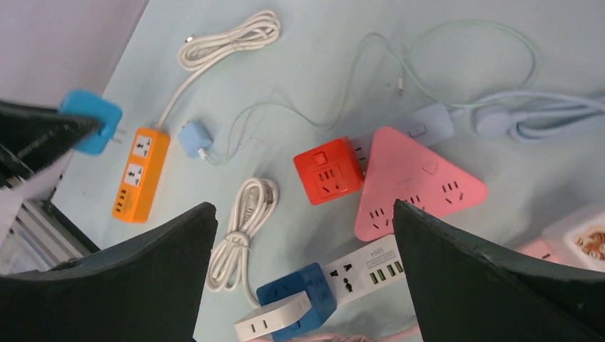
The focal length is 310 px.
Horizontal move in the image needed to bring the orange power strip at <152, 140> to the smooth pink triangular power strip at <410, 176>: right.
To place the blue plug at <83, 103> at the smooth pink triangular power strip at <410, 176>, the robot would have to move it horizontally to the right in the image.
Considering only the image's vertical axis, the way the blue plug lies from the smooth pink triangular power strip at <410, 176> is up.
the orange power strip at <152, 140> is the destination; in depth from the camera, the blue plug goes farther
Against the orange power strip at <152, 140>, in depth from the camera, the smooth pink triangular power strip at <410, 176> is closer.
